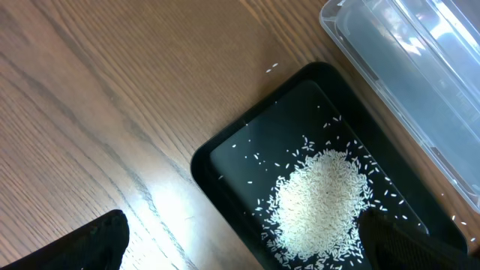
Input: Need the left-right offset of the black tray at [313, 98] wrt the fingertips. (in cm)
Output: right by 8.6
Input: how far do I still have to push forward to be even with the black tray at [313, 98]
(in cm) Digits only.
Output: 20.8
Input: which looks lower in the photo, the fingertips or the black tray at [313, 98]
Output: the fingertips
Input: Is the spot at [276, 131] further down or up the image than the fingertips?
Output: up
